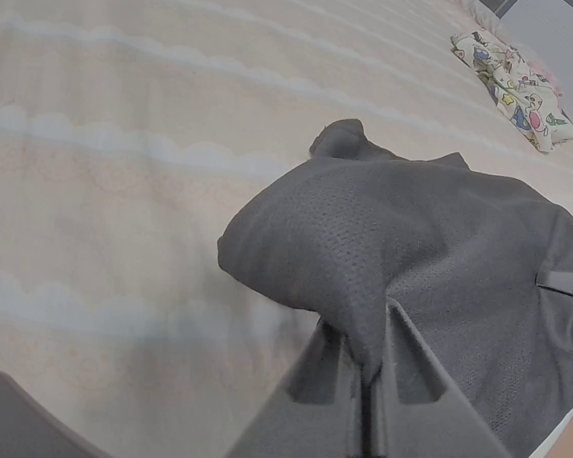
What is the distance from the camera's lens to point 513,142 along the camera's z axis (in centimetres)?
28.4

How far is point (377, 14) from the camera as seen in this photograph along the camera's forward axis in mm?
301

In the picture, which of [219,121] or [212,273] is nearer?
[212,273]

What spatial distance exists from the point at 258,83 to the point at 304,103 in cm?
3.4

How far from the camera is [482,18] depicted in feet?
2.06

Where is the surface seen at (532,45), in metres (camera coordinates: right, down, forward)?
(1.138, -0.841, 0.684)

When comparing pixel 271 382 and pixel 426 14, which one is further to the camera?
pixel 426 14

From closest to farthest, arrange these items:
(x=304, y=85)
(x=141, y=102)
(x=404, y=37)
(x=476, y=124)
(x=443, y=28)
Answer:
(x=141, y=102) → (x=304, y=85) → (x=476, y=124) → (x=404, y=37) → (x=443, y=28)

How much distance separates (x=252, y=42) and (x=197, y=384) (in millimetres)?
212

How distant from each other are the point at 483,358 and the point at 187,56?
0.845 feet

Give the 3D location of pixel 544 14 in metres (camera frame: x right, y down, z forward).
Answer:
(1.186, -0.991, 0.574)

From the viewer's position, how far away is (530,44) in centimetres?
69.4

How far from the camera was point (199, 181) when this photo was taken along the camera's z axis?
0.12 m

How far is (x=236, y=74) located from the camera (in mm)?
157

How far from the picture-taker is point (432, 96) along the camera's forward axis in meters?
0.24

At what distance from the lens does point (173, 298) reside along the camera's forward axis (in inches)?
4.11

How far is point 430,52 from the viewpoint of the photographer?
12.26 inches

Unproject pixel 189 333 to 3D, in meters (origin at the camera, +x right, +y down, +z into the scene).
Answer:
(-0.037, 0.040, 0.101)

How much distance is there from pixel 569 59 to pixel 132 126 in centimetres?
147.7

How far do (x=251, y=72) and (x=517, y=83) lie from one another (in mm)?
532

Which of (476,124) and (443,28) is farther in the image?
(443,28)

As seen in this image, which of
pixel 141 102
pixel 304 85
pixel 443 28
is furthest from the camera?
pixel 443 28

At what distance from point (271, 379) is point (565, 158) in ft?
2.51
